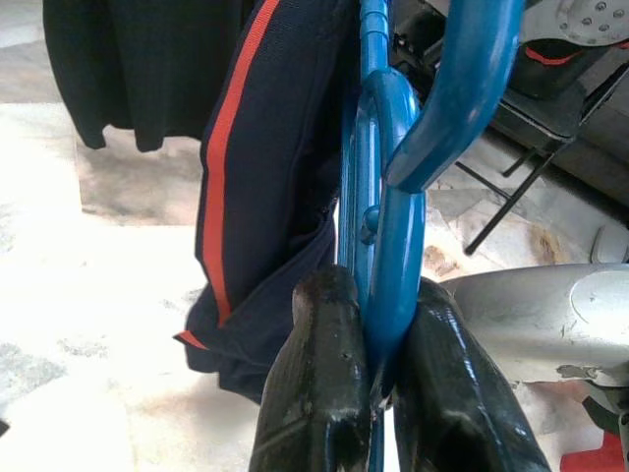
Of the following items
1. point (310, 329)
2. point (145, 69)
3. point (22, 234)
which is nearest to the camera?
point (310, 329)

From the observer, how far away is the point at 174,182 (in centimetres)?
101.7

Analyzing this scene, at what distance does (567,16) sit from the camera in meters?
0.249

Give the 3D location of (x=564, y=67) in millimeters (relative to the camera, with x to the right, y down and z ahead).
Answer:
(561, -396, 917)

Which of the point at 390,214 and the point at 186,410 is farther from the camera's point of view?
the point at 186,410

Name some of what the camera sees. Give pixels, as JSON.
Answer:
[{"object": "blue hanger", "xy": [392, 246]}]

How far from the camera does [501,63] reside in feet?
0.190

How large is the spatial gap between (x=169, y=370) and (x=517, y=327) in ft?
2.266

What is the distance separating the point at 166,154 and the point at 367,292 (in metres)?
1.089

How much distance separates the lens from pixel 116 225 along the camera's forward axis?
3.008ft

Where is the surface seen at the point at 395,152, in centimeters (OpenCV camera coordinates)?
(1.2, -1.3, 6.3)

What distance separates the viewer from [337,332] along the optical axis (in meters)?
0.065

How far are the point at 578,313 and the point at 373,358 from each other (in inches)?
10.72

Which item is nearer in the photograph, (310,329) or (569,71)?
(310,329)

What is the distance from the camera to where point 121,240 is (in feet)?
2.958

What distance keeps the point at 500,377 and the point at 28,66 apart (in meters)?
1.403

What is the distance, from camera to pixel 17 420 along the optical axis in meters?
0.681

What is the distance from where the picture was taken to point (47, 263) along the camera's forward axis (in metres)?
0.835
